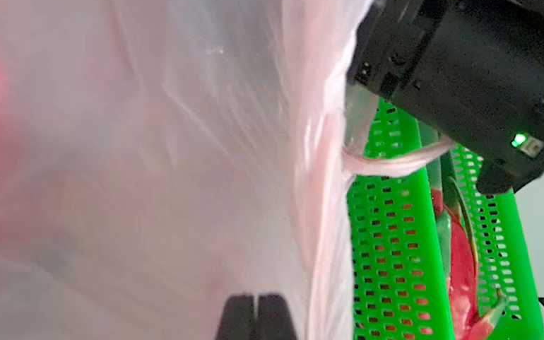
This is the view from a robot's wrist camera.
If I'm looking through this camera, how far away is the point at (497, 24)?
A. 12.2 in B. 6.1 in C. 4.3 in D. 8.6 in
B
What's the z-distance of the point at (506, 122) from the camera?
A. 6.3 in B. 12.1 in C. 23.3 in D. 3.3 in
A
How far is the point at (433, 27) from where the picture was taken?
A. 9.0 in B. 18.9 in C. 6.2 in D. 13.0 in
C
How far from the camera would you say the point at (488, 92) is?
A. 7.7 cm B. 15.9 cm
B
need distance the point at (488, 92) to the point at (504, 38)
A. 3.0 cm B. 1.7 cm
B
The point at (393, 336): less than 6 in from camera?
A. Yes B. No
B
